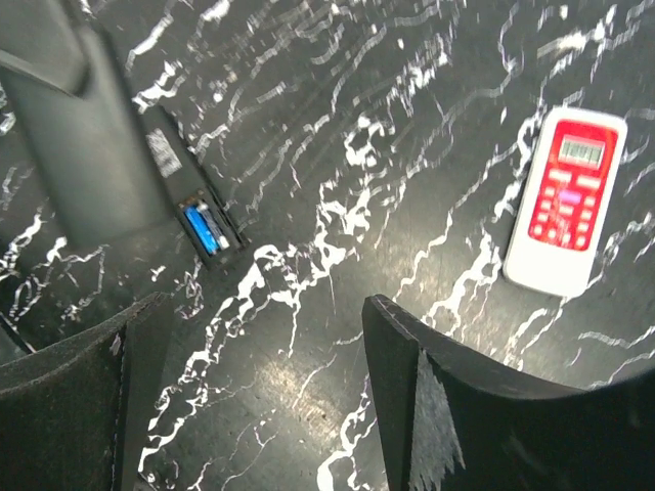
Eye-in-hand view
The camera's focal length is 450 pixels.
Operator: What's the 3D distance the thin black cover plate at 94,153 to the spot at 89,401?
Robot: 0.080 m
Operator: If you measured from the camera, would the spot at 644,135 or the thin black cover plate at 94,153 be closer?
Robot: the thin black cover plate at 94,153
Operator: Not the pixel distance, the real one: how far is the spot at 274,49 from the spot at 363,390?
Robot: 0.296 m
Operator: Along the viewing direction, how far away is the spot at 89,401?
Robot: 0.083 m
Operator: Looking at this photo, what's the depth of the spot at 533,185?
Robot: 0.338 m
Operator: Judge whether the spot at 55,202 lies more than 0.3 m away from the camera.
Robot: no
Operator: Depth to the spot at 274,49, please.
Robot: 0.388 m
